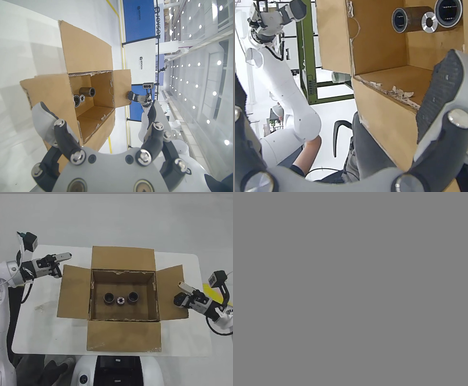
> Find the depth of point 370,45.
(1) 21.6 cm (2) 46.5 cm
(2) 46.5 cm
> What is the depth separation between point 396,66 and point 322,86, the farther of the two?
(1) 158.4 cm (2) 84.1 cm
(2) 84.1 cm
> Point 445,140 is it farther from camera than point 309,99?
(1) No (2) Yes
(1) No
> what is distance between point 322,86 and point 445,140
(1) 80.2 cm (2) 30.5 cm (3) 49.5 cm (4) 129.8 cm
(4) 129.8 cm
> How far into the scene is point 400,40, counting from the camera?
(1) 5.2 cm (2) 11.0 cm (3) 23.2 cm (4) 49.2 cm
(4) 49.2 cm
